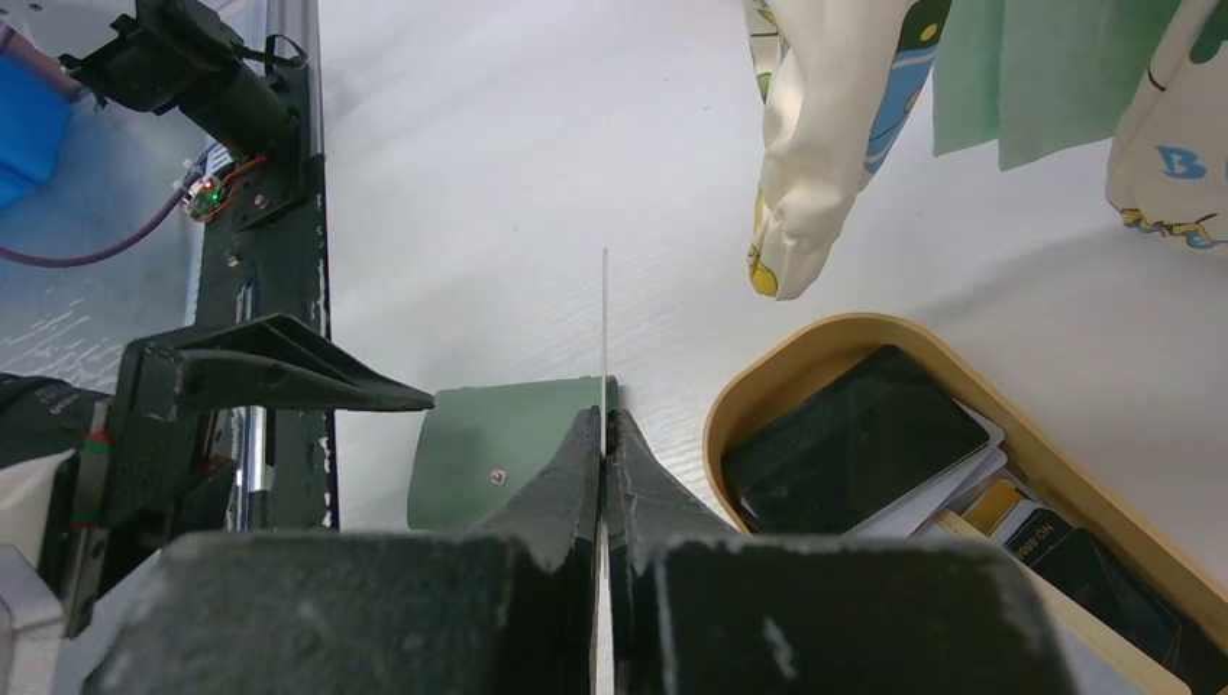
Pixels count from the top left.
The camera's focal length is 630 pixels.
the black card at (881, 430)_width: 5.0 cm.
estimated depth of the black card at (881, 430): 23.8 cm.
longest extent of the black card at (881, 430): 8.6 cm.
